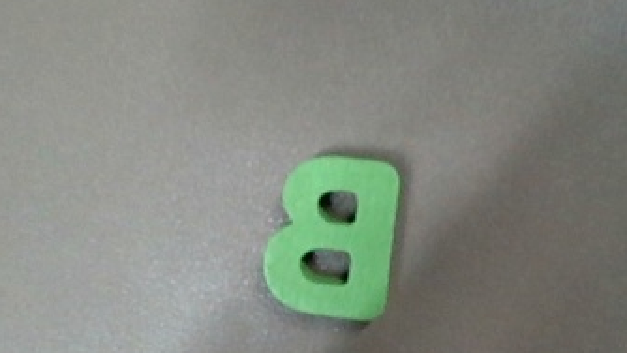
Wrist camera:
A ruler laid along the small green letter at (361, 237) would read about 3 cm.
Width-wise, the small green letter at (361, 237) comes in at 2 cm.
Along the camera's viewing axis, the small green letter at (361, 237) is 14 cm out.
